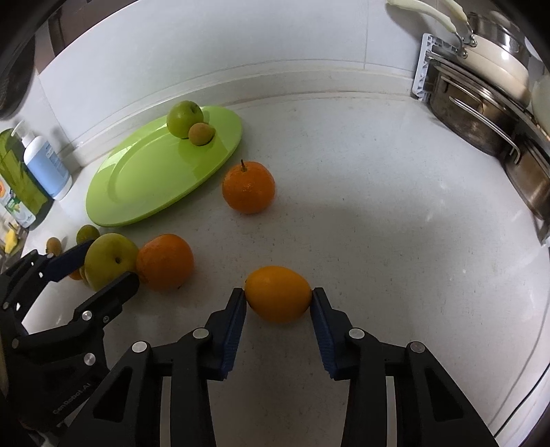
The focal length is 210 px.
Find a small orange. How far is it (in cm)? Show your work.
Position in the image: (277, 294)
Opposite edges: (250, 273), (303, 313)
Apparent size = sqrt((303 - 250)**2 + (313 - 273)**2) = 66 px
True size ~ 3.6 cm
Distance = focal length * true size / apparent size = 210 * 3.6 / 66 = 11.5 cm
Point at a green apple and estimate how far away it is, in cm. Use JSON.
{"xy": [186, 113], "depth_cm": 20.8}
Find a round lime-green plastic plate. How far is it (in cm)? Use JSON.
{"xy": [153, 168], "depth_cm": 21.5}
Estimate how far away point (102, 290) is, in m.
0.091
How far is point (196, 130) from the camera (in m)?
0.209
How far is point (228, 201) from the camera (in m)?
0.160
